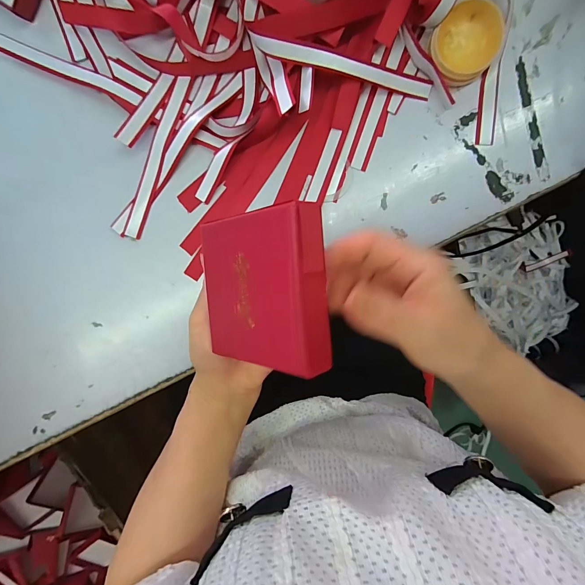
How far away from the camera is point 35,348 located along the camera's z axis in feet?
1.043

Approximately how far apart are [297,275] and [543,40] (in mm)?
323

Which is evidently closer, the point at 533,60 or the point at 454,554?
the point at 454,554

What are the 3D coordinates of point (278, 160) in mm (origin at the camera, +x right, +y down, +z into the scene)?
(-13, -121, 291)

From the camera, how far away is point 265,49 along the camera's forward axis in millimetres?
257

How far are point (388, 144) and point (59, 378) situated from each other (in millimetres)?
391

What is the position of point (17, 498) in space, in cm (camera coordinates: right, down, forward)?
(-58.3, 43.6, 68.0)

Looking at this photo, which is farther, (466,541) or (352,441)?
(352,441)

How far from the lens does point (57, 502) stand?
2.269 feet

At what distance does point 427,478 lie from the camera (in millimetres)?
199

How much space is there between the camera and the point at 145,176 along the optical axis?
292 millimetres

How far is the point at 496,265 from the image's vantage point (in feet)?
2.244

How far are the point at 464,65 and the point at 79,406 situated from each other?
1.551 feet

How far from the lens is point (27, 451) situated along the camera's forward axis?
12.99 inches

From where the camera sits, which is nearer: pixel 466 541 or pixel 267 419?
pixel 466 541

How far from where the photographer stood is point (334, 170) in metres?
0.291

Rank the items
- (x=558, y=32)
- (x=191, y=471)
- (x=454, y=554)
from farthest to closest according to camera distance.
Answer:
(x=558, y=32), (x=191, y=471), (x=454, y=554)

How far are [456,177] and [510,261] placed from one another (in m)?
0.509

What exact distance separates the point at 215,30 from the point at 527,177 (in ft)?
1.006

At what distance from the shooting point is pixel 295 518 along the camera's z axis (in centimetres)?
18.4

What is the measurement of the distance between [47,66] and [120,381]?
0.297 meters

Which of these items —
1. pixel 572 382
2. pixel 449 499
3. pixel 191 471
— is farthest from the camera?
pixel 572 382

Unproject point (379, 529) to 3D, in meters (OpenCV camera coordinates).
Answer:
(0.045, 0.122, 0.166)
